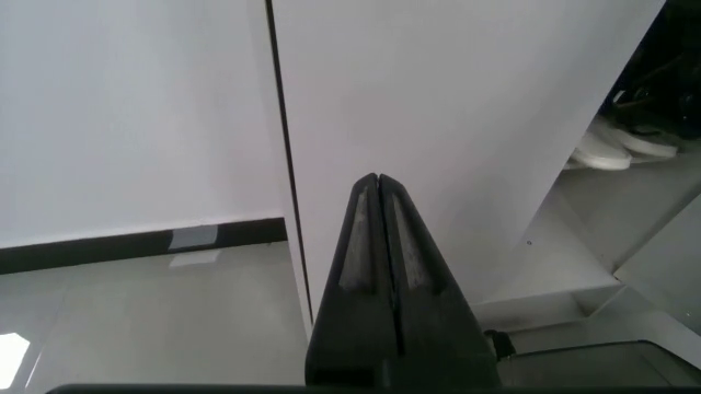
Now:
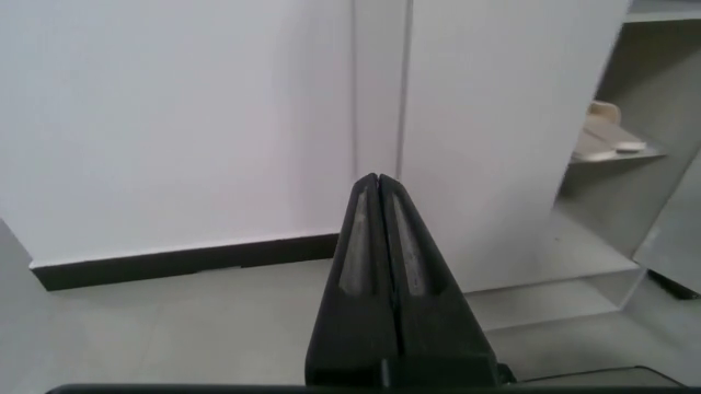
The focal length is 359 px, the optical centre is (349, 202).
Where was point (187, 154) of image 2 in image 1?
[70, 131]
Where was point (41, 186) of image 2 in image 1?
out of view
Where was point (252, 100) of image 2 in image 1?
[137, 64]
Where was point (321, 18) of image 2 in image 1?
out of view
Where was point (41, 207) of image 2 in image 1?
out of view
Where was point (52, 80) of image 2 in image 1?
out of view
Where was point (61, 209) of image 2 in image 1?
out of view
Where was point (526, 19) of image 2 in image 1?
out of view
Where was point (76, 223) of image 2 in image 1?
out of view
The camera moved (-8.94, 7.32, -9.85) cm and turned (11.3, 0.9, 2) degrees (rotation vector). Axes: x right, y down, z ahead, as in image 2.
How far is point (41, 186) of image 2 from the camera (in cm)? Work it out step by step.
Match in image 1: out of view, so can't triangulate
Estimated depth ≈ 46.9 cm
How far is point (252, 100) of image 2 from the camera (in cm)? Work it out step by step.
Match in image 1: (137, 64)
Lens distortion: small
With the camera's turn undone = (137, 64) rotated by (-11.3, -0.9, -2) degrees = (137, 147)
Disparity in x = 137 - 252 = -115 px
Pixels from centre = 137 - 349 = -212 px
Depth = (focal length · move right - pixels from centre · move ahead) / disparity = (359 · (-8.94) - (-212) · (-9.85)) / (-115) = (-3209.46 - 2088.2) / (-115) = -5297.66 / (-115) = 46.1 cm
